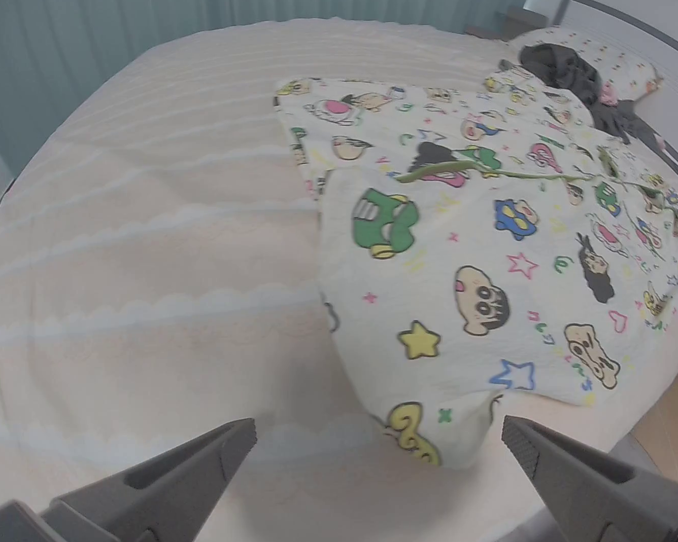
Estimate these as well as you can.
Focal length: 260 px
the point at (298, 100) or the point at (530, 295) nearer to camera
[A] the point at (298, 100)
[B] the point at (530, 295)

[B]

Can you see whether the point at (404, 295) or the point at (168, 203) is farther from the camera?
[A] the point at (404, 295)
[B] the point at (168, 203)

[B]

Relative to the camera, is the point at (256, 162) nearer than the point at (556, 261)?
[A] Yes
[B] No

[B]

